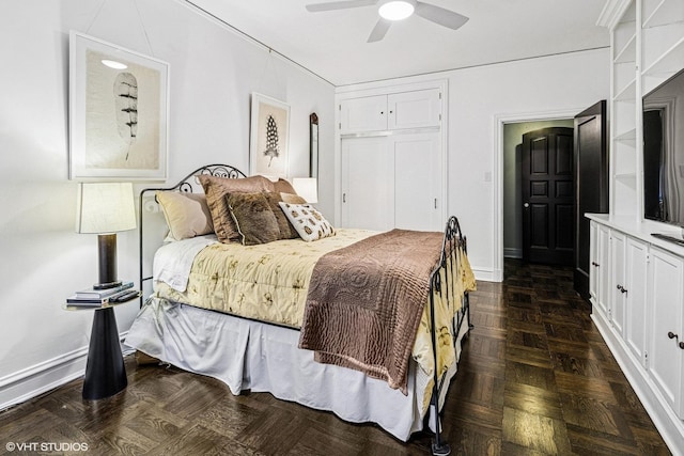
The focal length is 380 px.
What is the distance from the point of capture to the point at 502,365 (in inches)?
96.2

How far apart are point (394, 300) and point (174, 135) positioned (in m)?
2.27

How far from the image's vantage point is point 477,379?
2.28 metres

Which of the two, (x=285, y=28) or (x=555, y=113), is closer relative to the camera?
(x=285, y=28)

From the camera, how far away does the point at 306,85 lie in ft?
15.5

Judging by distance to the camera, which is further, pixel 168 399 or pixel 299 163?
pixel 299 163

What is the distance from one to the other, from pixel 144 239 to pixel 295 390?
1601mm

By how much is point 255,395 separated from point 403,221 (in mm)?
3549

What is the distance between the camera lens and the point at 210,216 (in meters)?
2.78

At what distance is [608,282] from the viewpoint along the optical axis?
9.45ft

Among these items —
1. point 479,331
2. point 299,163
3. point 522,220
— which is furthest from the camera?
point 522,220

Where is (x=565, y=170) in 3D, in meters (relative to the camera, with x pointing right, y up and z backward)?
(3.27, 0.84, -5.50)

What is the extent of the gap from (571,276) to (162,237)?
489cm

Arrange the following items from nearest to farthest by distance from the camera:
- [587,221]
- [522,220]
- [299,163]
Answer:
[587,221]
[299,163]
[522,220]

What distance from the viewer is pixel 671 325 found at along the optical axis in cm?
169

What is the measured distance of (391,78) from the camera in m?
5.09

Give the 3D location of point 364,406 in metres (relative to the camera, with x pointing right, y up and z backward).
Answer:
(0.11, -0.87, -1.83)

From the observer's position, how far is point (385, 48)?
4047 mm

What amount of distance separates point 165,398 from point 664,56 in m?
3.39

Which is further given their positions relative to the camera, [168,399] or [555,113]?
[555,113]

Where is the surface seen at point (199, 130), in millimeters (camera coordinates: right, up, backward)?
(-1200, 818, -3172)

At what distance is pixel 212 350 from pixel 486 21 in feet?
11.7

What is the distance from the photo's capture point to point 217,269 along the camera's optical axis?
2.28 meters
